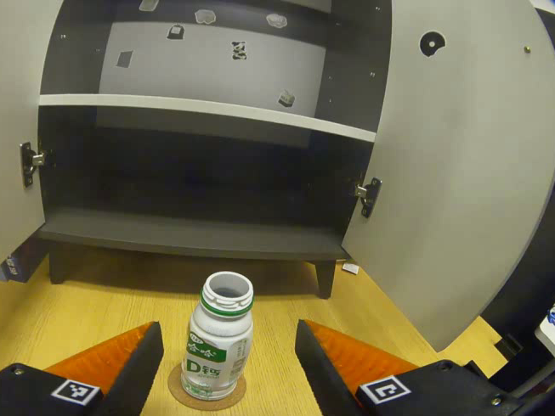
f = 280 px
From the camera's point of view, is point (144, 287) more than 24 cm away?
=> Yes.
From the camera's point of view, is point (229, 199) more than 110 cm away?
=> No.
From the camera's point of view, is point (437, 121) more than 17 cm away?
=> Yes.
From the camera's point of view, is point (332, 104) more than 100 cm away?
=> No.
